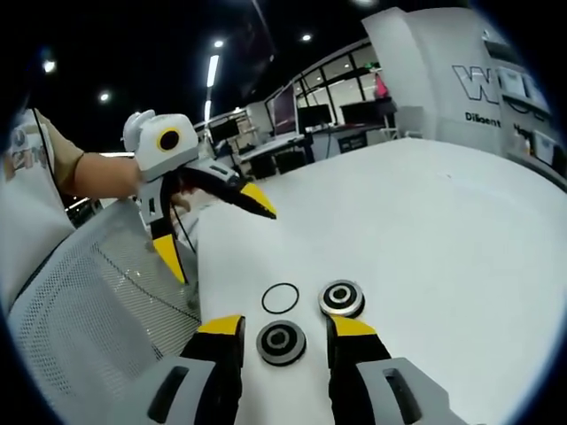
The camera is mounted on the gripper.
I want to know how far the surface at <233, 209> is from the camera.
From the lens, the surface at <233, 209> is about 0.473 metres away.
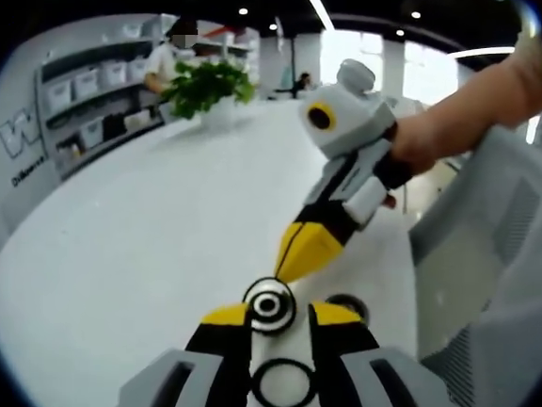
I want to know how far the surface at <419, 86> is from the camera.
From the lens, the surface at <419, 86> is about 3.234 metres away.
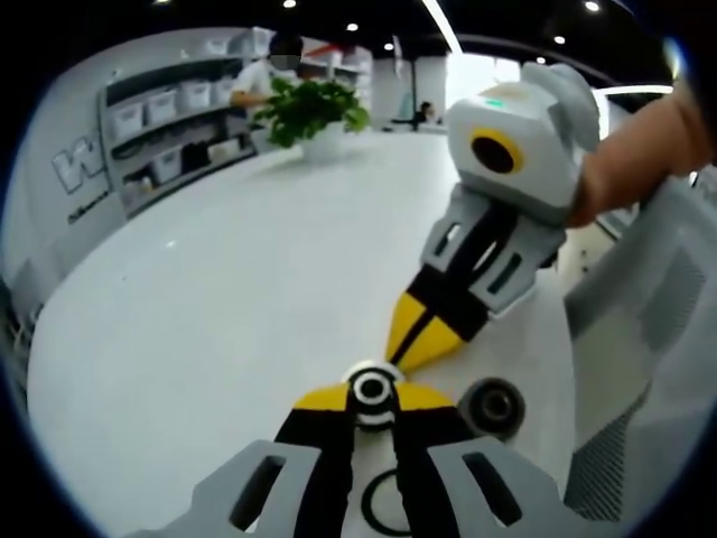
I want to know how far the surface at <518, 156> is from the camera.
From the lens, the surface at <518, 156> is about 0.080 metres away.
